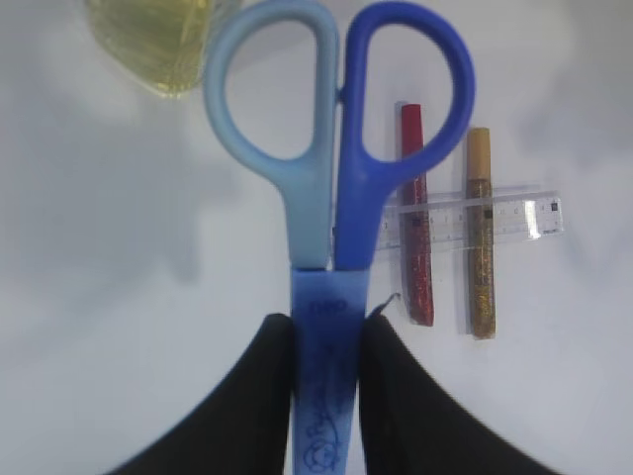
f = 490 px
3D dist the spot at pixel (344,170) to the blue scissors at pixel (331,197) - 0.007 metres
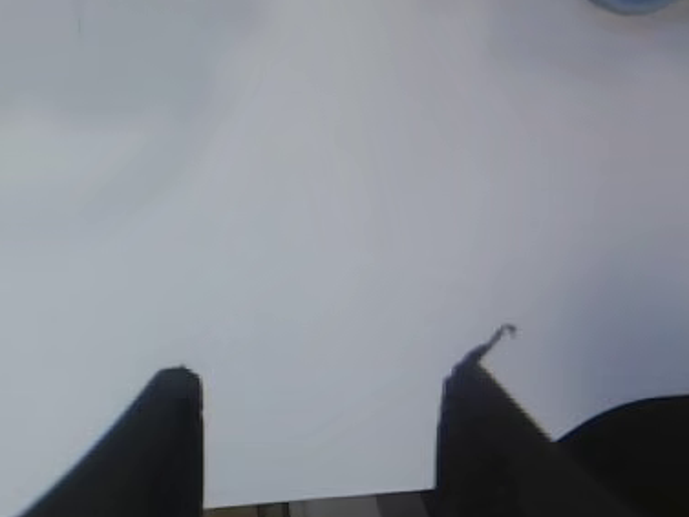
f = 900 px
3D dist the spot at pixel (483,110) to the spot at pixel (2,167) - 0.136 metres
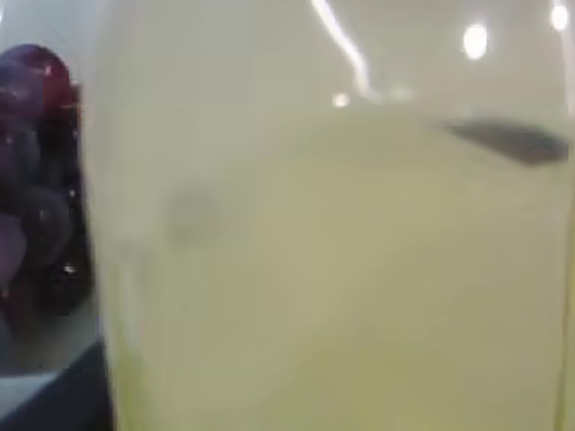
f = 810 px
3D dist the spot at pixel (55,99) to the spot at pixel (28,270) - 0.043 metres
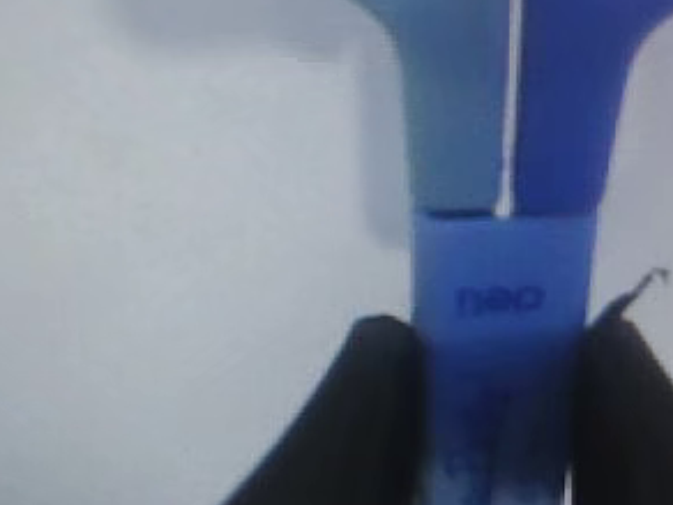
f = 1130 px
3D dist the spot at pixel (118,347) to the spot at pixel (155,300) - 0.010 metres
